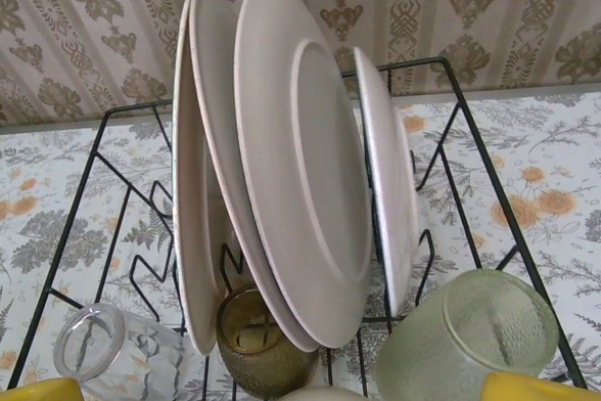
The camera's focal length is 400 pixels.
Along the approach direction, how far must the gripper still advance to reach the amber cup? Use a full sentence.
The approach depth from the fingertips to the amber cup is about 4.9 inches.

Along the approach direction, how far must the gripper still advance to reach the pale green tumbler? Use a full sentence.
The approach depth from the fingertips to the pale green tumbler is about 3.4 inches.

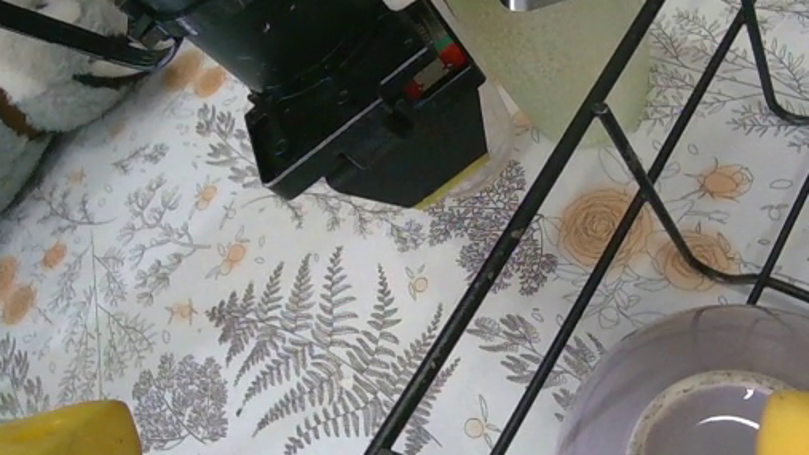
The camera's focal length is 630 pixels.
Along the approach direction, how far must the gripper still advance to reach the pale green tumbler at (564, 64)? Use a full sentence.
The approach depth from the fingertips to the pale green tumbler at (564, 64) is about 6.7 inches.

Along the approach direction, how far must the gripper still advance to reach the upturned lilac bowl at (675, 447)? Use a full sentence.
The approach depth from the fingertips to the upturned lilac bowl at (675, 447) is about 1.6 inches.

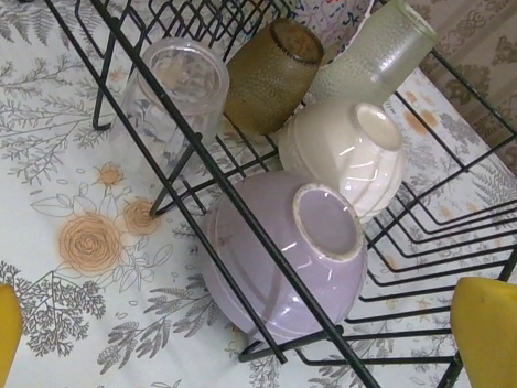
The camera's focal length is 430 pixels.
Along the approach direction, how far must the gripper still advance to reach the amber cup? Use a full sentence.
The approach depth from the fingertips to the amber cup is about 9.8 inches.

Along the approach direction, how far must the gripper still advance to reach the cream bowl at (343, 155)? Use a full sentence.
The approach depth from the fingertips to the cream bowl is about 8.8 inches.

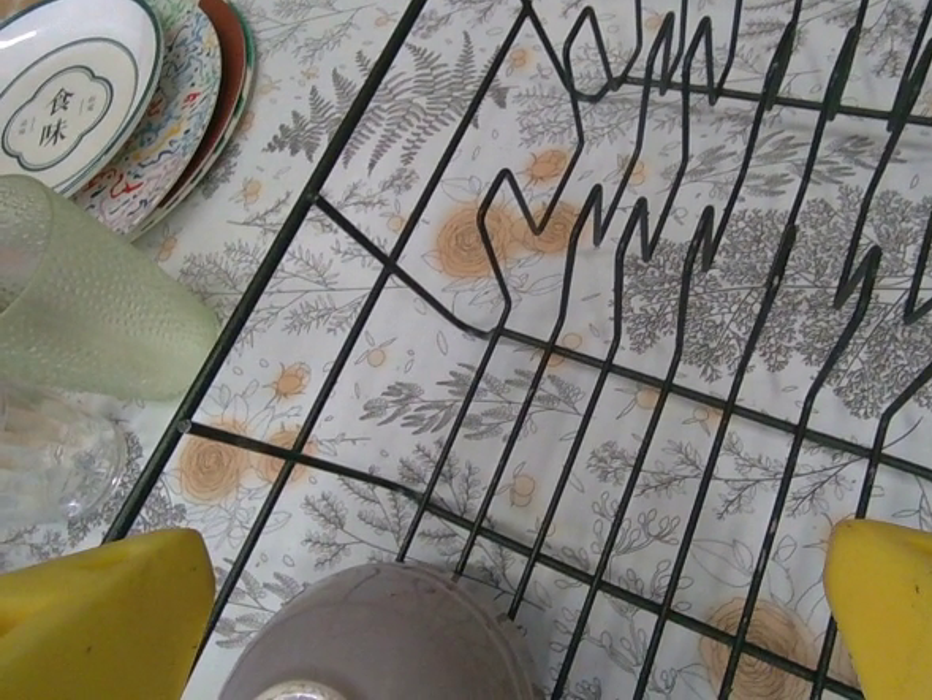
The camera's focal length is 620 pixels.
Along the approach direction, how far must the gripper still advance to reach the upturned lilac bowl at (380, 645)? Use a full sentence.
The approach depth from the fingertips to the upturned lilac bowl at (380, 645) is about 2.2 inches.

